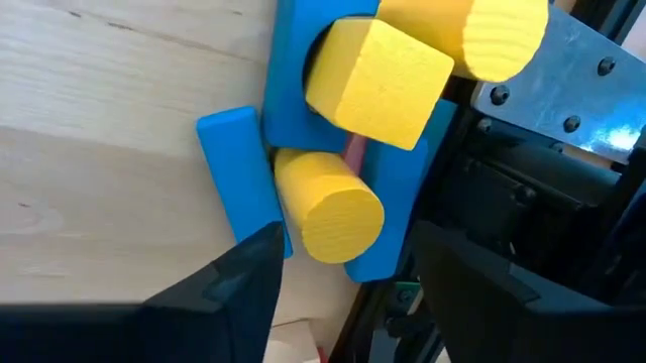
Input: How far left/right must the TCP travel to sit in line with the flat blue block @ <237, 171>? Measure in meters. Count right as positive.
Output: -0.048
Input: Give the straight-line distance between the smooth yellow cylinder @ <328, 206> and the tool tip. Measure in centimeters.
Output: 1.3
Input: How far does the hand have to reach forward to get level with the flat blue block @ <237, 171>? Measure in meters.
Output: 0.042
